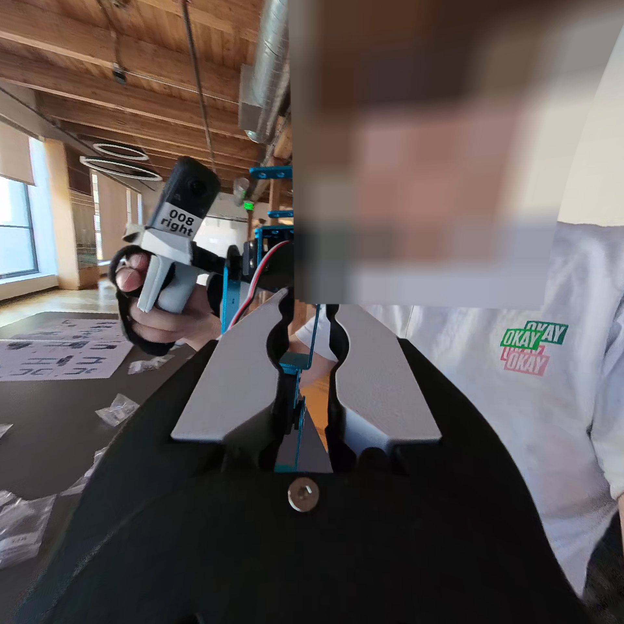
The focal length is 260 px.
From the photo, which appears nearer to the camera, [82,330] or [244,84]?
[82,330]

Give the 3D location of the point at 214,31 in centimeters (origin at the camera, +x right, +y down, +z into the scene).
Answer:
(-102.3, -292.7, 273.4)

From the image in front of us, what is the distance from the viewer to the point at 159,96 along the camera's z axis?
407.7 cm

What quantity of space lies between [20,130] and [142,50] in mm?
3072

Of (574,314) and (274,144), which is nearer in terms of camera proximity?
(574,314)

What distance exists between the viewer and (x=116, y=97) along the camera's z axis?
12.923 ft

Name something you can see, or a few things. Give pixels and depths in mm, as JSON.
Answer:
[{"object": "white hoodie", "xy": [506, 405], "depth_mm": 292}, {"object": "dark table", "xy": [50, 422], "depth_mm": 403}]

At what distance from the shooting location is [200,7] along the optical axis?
2.144 m

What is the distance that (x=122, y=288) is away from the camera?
0.215 metres

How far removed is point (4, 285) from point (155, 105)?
11.883 feet

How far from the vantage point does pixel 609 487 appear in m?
0.251

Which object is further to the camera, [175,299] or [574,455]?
[574,455]

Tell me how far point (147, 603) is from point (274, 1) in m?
2.489

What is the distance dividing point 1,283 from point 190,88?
403.0 cm

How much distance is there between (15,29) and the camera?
8.803 ft

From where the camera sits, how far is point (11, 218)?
4.536m

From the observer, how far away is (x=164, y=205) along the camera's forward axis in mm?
260

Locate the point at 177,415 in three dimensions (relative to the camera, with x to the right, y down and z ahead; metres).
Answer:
(-0.036, 0.027, 0.069)
